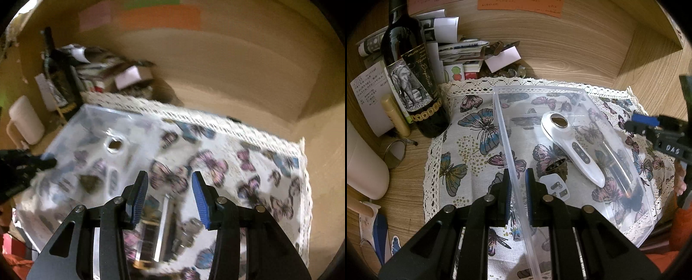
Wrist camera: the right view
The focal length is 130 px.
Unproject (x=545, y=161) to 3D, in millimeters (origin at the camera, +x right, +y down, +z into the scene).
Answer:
(40, 35, 199)

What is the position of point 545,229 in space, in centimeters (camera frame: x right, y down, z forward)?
(3.4, 11.6, 13.9)

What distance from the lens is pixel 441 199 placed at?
14.6 cm

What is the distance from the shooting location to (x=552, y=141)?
0.204m

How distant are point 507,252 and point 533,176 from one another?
0.111 meters

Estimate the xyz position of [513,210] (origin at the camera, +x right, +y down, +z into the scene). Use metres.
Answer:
(-0.007, 0.092, 0.151)

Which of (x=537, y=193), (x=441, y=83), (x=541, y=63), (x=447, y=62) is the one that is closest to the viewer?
(x=537, y=193)

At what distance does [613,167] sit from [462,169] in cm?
25.8

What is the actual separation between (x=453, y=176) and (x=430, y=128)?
97 millimetres

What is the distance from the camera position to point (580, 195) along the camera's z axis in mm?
173

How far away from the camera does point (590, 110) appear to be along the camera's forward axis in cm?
20.8

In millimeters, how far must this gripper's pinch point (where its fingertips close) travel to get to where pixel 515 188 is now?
28

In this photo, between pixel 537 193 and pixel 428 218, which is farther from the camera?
pixel 428 218

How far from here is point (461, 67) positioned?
19.9 centimetres

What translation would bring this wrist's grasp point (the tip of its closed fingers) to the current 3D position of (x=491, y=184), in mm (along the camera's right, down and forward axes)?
(-37, 27, 40)

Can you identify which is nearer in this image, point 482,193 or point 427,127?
point 482,193

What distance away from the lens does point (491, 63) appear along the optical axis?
0.797ft

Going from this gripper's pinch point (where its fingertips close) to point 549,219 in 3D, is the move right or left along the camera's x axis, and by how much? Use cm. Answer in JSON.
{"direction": "right", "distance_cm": 1.8}

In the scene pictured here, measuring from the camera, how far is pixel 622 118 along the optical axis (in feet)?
1.012

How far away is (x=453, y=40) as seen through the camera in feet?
0.533

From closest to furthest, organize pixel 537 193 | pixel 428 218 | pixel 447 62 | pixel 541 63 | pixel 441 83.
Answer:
1. pixel 537 193
2. pixel 428 218
3. pixel 447 62
4. pixel 441 83
5. pixel 541 63

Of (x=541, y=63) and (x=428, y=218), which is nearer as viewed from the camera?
(x=428, y=218)

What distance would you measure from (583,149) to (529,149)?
0.290 feet

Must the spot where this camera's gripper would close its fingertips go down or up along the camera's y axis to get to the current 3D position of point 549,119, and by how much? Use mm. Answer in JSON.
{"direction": "up", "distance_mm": 65}

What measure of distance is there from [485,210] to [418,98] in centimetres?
17.9

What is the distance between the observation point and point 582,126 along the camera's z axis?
248 mm

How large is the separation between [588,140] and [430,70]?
300 mm
